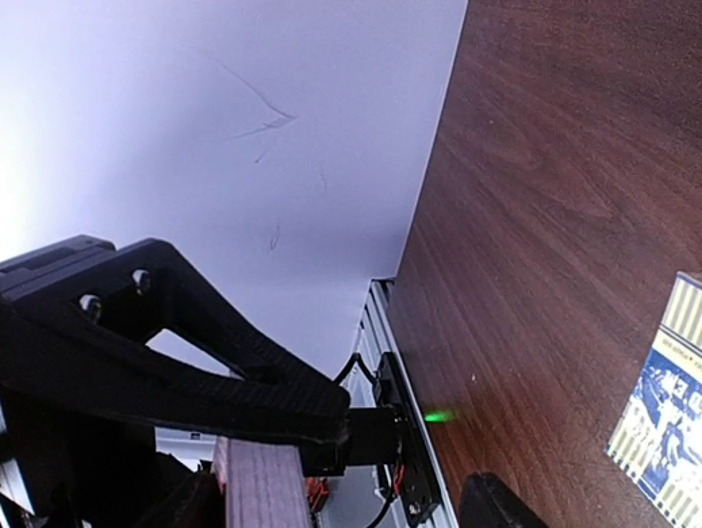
the box at pixel <694, 408> depth from viewpoint (inches): 5.4
closest to lens, point <60, 382> or point <498, 339>: point <60, 382>
camera-to-point <415, 129> distance (inches): 19.5
depth to point <470, 80> (inches): 14.8
depth gap point <438, 22> vs point <587, 108> (inches): 7.4
